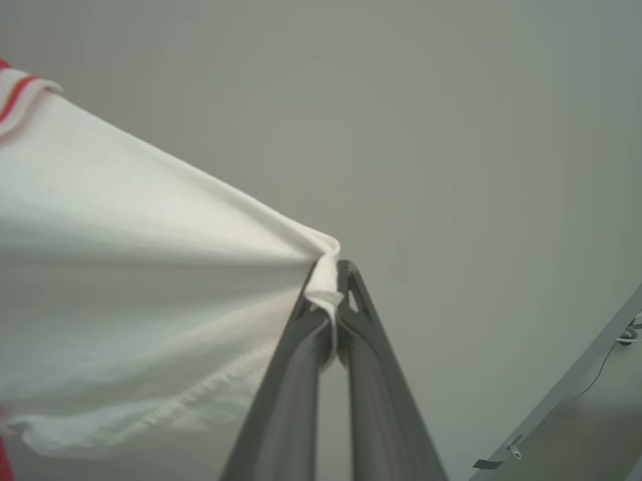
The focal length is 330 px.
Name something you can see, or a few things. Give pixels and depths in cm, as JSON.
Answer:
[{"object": "slanted grey bar", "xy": [617, 323], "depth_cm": 32.4}]

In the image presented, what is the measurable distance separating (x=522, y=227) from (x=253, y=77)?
0.289 m

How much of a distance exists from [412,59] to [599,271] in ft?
0.914

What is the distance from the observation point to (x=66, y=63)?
0.268m

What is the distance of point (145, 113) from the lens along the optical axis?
28.6 cm

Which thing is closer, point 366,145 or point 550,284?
point 366,145

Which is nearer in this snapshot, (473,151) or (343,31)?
(343,31)

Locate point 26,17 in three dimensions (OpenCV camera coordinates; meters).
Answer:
(-0.245, -0.186, 0.257)

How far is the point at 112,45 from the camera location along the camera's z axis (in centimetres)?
26.2

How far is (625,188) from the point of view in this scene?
0.307 meters

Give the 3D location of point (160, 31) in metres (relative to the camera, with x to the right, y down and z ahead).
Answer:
(-0.130, -0.171, 0.261)

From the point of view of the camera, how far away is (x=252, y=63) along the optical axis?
0.270 metres

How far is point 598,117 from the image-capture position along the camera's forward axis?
293mm

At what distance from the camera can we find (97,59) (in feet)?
0.875

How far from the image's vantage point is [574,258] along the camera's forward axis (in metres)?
0.324

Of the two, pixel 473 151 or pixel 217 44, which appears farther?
pixel 473 151

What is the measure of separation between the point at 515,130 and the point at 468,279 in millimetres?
158

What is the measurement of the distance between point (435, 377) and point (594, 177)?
11.35 inches
